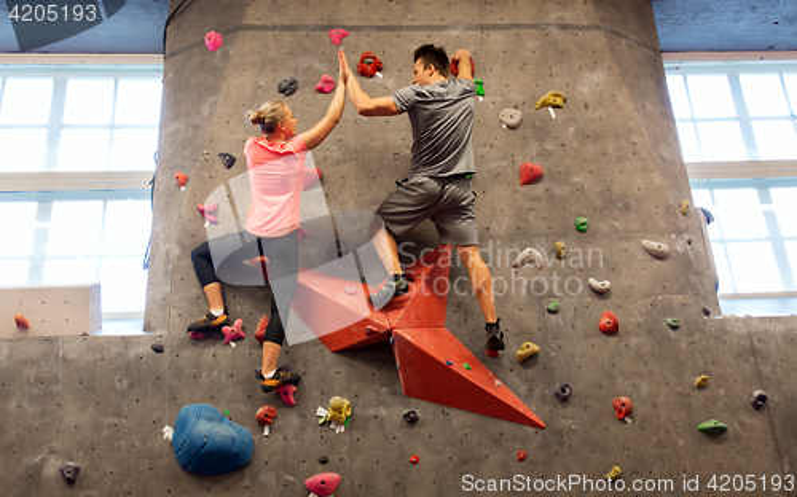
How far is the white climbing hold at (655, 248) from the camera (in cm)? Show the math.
Edges: (641, 245), (669, 252)
Real size ≈ 16.8 cm
Size in pixels = √((669 − 641)² + (252 − 245)²) = 29 px
Focal length ≈ 510 px
Distance from the camera = focal length × real size / size in pixels = 510 × 16.8 / 29 = 295.4 cm
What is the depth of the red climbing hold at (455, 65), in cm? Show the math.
Edges: (449, 66), (475, 66)
Real size ≈ 15.5 cm
Size in pixels = 475 − 449 = 26 px
Distance from the camera = focal length × real size / size in pixels = 510 × 15.5 / 26 = 304.0 cm
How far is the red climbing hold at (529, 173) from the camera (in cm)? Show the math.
Edges: (519, 173), (543, 173)
Real size ≈ 14.9 cm
Size in pixels = 543 − 519 = 24 px
Distance from the camera = focal length × real size / size in pixels = 510 × 14.9 / 24 = 316.6 cm
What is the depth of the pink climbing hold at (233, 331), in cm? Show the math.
Edges: (221, 331), (242, 323)
Real size ≈ 11.9 cm
Size in pixels = √((242 − 221)² + (331 − 323)²) = 22 px
Distance from the camera = focal length × real size / size in pixels = 510 × 11.9 / 22 = 275.9 cm
